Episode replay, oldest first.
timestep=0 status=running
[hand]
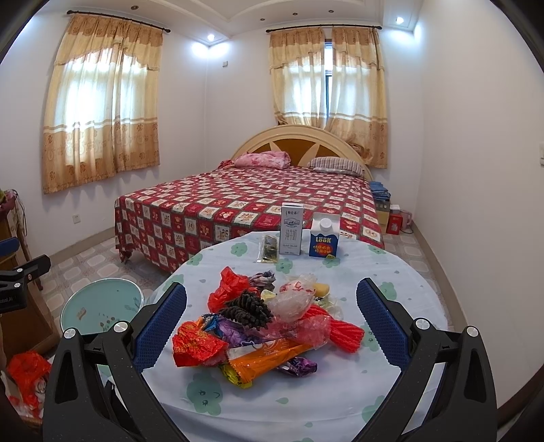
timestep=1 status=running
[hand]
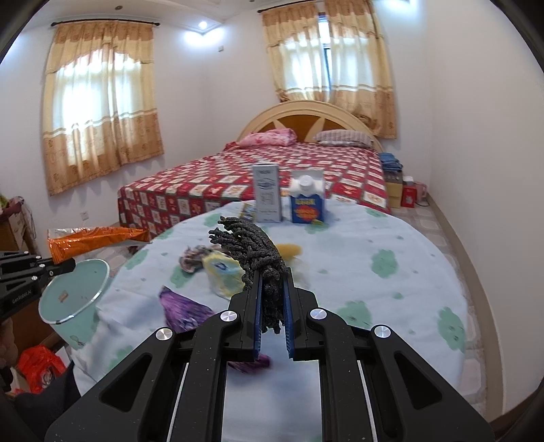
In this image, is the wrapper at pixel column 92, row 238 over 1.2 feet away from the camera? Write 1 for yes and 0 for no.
0
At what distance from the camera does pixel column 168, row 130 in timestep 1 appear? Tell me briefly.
Around 7.8 feet.
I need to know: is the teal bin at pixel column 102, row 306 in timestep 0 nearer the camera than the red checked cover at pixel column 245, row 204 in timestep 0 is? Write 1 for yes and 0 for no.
1
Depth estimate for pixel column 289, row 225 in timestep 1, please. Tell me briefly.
Estimated at 1.5 feet.
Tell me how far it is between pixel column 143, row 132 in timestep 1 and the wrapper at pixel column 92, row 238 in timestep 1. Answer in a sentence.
My estimate is 8.3 feet.
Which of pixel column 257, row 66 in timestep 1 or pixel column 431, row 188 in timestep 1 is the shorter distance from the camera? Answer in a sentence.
The nearer one is pixel column 431, row 188 in timestep 1.
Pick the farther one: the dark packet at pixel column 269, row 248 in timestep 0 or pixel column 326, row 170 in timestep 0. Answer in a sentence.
My answer is pixel column 326, row 170 in timestep 0.
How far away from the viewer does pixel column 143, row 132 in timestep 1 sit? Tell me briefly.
Around 6.6 feet.
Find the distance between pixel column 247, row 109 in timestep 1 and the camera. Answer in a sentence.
It's roughly 8.8 feet from the lens.
